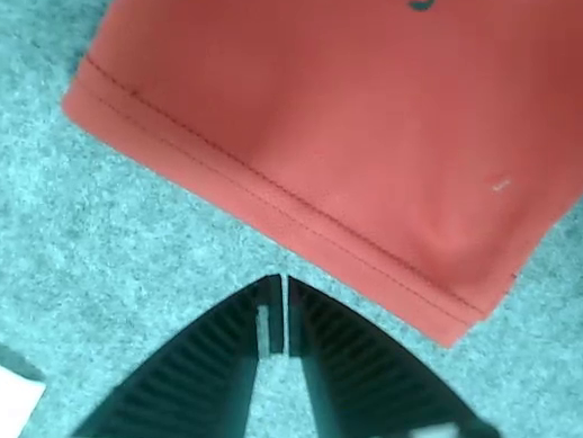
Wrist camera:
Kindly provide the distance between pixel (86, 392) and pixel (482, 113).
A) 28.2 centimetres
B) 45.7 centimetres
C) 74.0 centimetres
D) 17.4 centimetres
D
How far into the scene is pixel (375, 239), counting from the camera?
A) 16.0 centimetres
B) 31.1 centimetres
A
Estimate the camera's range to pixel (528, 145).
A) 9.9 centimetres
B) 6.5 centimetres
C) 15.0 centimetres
C
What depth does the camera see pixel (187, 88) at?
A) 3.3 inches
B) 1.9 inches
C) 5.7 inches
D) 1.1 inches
C
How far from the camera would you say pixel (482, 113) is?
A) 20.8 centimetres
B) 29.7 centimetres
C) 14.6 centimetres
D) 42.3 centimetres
C
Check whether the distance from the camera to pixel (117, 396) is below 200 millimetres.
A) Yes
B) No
A
